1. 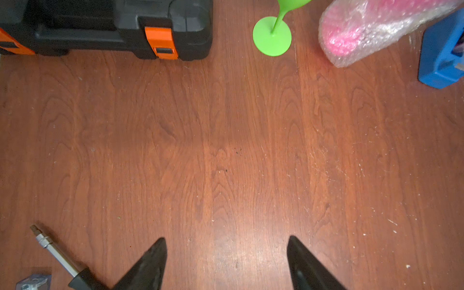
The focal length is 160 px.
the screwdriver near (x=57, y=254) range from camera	0.23 metres
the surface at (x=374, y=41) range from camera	0.24 metres
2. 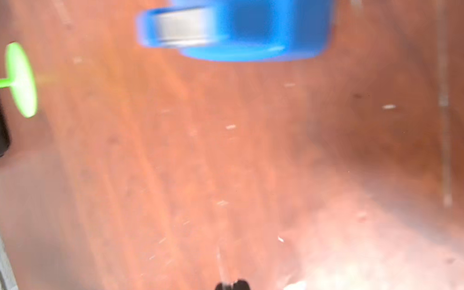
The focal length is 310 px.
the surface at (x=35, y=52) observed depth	0.28 metres
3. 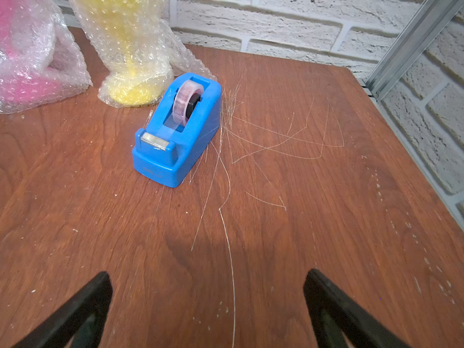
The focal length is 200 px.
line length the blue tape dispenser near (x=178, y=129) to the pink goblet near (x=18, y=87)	0.18 metres
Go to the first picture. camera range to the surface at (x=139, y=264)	0.07 metres
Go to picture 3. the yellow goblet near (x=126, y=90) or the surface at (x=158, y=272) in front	the surface at (x=158, y=272)
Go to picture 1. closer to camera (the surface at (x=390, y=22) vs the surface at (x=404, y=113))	the surface at (x=390, y=22)
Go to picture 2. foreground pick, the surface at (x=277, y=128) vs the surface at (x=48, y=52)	the surface at (x=277, y=128)
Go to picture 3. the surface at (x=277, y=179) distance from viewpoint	0.21 metres
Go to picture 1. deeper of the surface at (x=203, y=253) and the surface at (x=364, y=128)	the surface at (x=364, y=128)
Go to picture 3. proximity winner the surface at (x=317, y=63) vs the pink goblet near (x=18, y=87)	the pink goblet near (x=18, y=87)
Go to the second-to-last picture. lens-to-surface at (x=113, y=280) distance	0.29 metres
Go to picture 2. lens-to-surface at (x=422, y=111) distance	0.09 metres
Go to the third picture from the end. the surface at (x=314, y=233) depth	0.27 metres
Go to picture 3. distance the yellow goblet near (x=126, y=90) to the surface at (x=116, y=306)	0.20 metres
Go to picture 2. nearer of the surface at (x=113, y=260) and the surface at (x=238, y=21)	the surface at (x=238, y=21)
